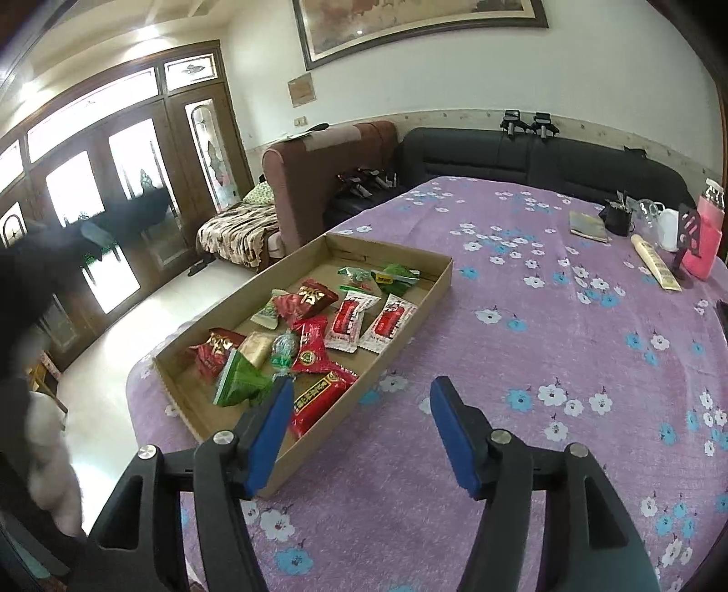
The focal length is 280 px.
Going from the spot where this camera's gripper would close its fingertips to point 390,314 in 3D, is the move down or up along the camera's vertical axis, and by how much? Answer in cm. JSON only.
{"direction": "up", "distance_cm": 3.0}

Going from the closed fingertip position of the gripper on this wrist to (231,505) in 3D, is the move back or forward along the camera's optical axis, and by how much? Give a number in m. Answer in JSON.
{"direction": "back", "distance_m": 0.081}

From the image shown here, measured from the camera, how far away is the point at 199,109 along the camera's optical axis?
2120 millimetres

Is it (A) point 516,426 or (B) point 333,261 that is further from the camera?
(B) point 333,261

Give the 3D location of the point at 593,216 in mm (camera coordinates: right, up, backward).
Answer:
(479, 189, -412)

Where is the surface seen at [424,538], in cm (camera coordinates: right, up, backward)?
(3.7, -14.0, -12.5)

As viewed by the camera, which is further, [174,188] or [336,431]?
[174,188]

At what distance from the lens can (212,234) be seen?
6.876 feet

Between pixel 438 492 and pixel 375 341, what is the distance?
0.487 feet

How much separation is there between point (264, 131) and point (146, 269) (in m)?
1.936

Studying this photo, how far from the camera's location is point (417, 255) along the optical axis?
1.060 feet

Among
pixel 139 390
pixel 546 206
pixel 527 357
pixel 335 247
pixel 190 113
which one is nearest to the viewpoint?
pixel 527 357

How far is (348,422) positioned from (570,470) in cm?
17.3

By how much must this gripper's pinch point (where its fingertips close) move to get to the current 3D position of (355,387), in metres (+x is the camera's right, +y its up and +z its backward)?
(-0.006, -0.020, -0.062)

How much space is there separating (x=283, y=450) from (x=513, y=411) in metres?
0.179

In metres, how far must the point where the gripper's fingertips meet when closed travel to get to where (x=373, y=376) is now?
0.090

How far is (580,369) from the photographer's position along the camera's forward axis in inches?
7.58

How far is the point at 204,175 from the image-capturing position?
247.3 cm

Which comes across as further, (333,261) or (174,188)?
(174,188)

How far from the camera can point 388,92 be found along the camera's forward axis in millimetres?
1543

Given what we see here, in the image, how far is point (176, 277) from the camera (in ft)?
8.072

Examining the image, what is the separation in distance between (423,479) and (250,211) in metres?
2.472

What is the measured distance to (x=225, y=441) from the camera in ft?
0.229

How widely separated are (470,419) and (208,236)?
2.607m

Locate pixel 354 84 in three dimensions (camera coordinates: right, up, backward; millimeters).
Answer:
(-66, 1704, -1627)

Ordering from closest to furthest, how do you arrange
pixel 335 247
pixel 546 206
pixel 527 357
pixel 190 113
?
pixel 527 357 < pixel 335 247 < pixel 546 206 < pixel 190 113

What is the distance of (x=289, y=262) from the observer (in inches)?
14.60
